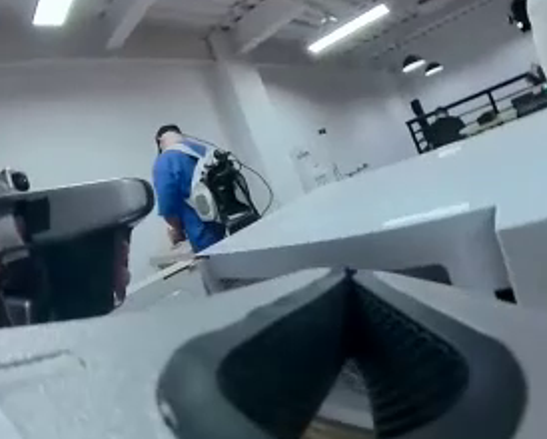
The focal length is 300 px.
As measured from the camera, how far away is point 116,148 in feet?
8.339

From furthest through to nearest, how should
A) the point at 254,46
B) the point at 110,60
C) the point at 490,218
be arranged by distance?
the point at 254,46 > the point at 110,60 > the point at 490,218

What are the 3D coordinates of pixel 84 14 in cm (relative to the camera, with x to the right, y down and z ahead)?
(-179.4, -163.8, 218.6)

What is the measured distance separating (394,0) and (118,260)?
4.782m

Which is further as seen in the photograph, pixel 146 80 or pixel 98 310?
pixel 146 80

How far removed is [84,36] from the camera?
2.282 metres

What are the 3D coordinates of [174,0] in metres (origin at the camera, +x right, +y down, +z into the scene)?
(-1.070, -1.994, 2.437)

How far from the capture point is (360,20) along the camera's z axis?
283.6cm

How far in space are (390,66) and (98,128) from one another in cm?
428.6

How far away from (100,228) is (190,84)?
330.1cm

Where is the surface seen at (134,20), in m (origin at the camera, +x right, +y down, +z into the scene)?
(-1.246, -1.533, 2.139)

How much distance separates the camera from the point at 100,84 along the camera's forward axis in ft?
7.956

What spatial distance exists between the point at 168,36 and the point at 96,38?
2.600 ft

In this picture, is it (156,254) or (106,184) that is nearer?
(106,184)

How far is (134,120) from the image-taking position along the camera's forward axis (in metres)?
2.648

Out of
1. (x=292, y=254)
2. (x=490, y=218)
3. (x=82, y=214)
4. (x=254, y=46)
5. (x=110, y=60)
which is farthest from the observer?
(x=254, y=46)

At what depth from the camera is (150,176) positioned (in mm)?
2749

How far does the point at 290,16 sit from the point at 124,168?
89.29 inches

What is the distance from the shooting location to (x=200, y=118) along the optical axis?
3129 millimetres

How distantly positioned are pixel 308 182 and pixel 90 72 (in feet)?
8.901

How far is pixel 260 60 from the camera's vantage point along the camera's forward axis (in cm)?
371.0

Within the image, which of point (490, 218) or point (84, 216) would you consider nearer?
point (490, 218)

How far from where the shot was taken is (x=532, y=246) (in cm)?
10.3
